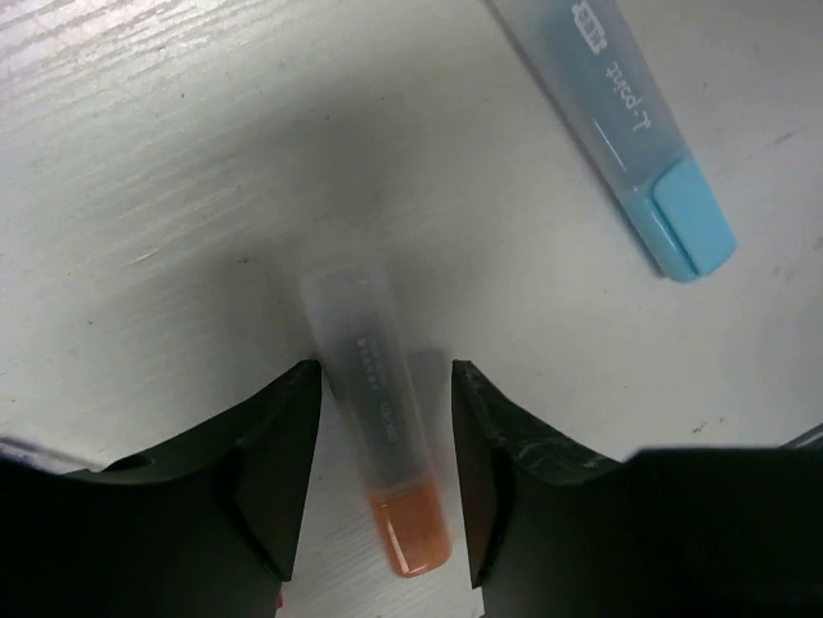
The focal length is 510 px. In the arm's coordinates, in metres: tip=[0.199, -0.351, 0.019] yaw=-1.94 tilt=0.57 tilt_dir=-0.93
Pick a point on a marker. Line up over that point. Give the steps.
Marker: pixel (579, 44)
Going straight down, the gripper lands at: (380, 365)
Error right in the picture ≈ 0.048 m
Error up in the picture ≈ 0.086 m
Picture right, in the arm's axes = (cos(yaw), sin(yaw)) = (cos(-1.94), sin(-1.94)) = (-0.361, -0.933)
Picture up, in the arm's axes = (-sin(yaw), cos(yaw)) = (0.933, -0.361)
Move = error right × picture right + error up × picture up = 0.048 × (-0.361, -0.933) + 0.086 × (0.933, -0.361) = (0.063, -0.076) m
Goal = tip + move = (0.199, -0.351) + (0.063, -0.076) = (0.262, -0.427) m
Distance to move = √(0.063² + (-0.076)²) = 0.099 m
Already lined up (within 0.02 m)? 0.099 ≥ 0.02, so no
